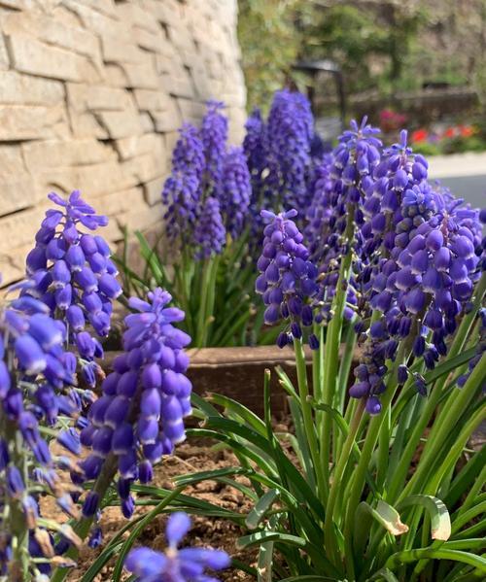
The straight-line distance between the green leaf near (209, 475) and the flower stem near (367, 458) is 66 mm.
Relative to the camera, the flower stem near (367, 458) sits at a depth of 410 mm.
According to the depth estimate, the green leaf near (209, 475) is 426 mm from the camera.
